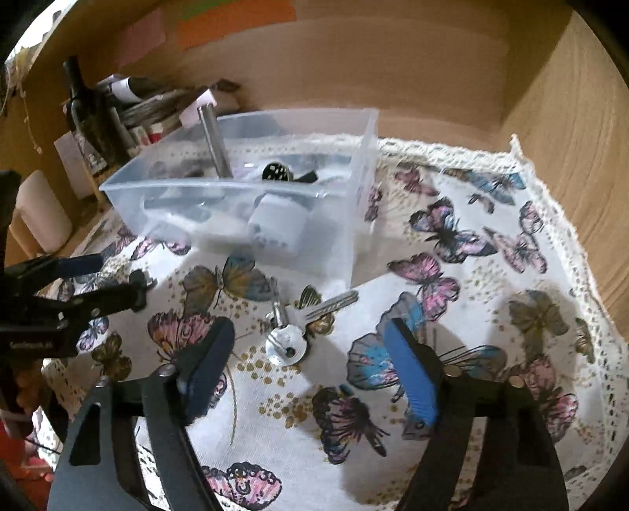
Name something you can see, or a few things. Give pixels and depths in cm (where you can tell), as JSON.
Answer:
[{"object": "wooden wall", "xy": [570, 117]}, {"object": "dark wine bottle", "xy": [85, 113]}, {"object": "white block", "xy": [276, 225], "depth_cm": 14.3}, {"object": "round black plug", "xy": [276, 171], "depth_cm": 22.0}]

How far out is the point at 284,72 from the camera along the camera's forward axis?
0.286 m

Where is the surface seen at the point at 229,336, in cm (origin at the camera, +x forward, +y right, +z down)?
(9.6, -3.4, 3.2)

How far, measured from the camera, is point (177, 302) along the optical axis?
6.46 inches

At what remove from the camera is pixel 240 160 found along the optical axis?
309 mm

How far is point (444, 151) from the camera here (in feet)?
0.834

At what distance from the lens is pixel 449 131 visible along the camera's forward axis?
0.958 ft

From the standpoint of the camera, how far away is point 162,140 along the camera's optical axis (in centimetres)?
23.8

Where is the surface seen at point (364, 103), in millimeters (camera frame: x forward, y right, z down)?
(302, 83, -236)

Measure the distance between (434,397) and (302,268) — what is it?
12.3 centimetres

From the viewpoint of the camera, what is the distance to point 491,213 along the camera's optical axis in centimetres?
19.2

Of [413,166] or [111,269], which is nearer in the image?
[111,269]

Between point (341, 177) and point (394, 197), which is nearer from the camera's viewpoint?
point (394, 197)

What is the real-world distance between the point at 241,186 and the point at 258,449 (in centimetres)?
14.1

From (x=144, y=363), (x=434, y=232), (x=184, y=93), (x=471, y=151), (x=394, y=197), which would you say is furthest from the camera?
(x=184, y=93)

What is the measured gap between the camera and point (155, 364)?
5.14 inches

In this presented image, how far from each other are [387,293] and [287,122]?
0.215 metres

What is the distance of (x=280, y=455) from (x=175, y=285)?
0.480 ft
